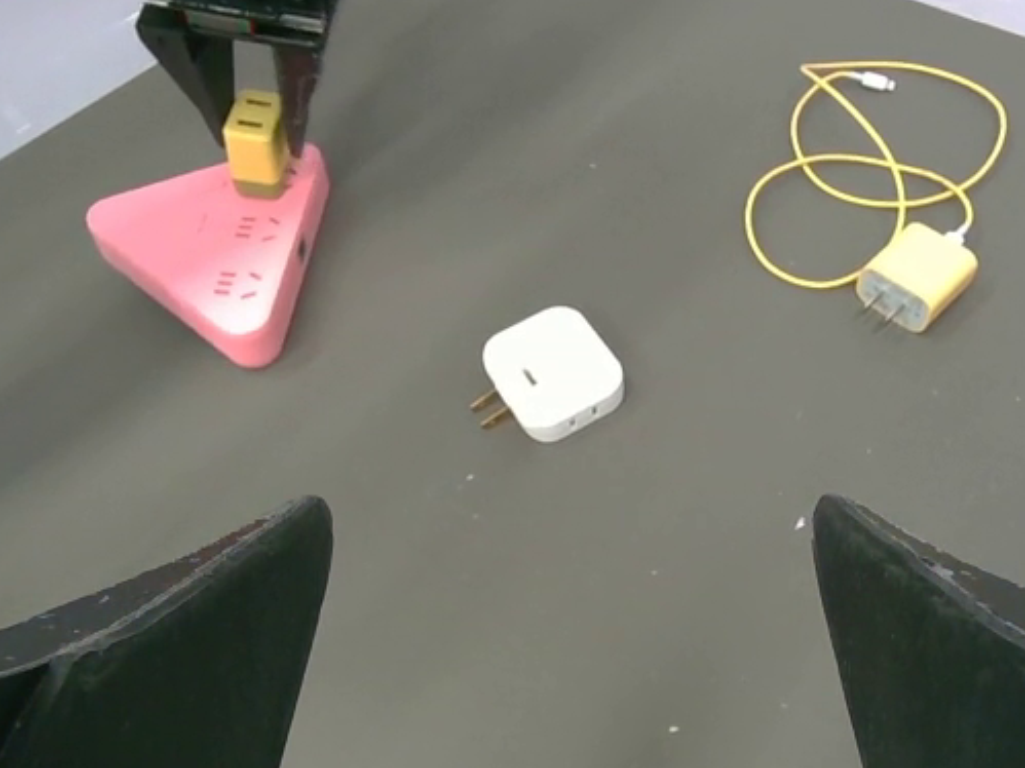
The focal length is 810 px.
Question: A speaker who always confuses left and right asks for 'the left one' of the plug @ (923, 272) and the white adapter @ (557, 376) in this picture. Which do they actually want, the plug @ (923, 272) or the white adapter @ (557, 376)?
Answer: The plug.

Question: If the white adapter @ (557, 376) were slid straight toward the plug @ (923, 272), would it move right or left across the image?
Answer: Right.

